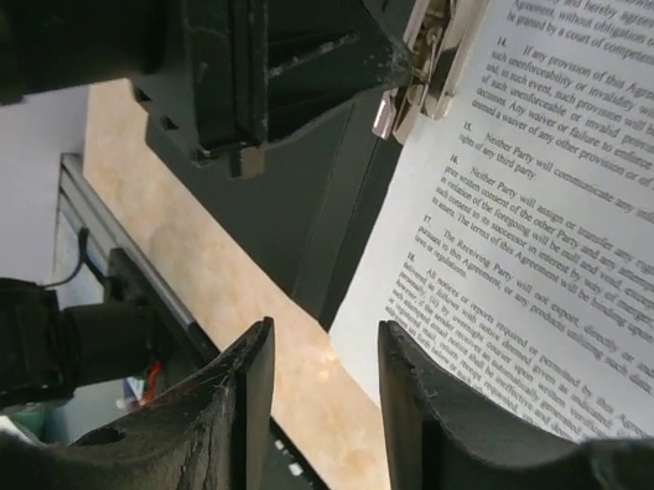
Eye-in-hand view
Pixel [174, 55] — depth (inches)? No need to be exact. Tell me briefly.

Pixel [174, 55] appears at a camera distance of 5 in.

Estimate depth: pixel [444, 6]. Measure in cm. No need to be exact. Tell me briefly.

The estimated depth of pixel [444, 6] from the camera is 20 cm.

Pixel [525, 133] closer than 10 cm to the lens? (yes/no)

No.

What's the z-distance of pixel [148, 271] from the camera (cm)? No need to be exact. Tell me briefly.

Measured from the camera, pixel [148, 271] is 45 cm away.

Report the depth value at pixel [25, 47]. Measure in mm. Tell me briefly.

The camera is separated from pixel [25, 47] by 110 mm.

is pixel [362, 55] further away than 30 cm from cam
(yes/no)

No.

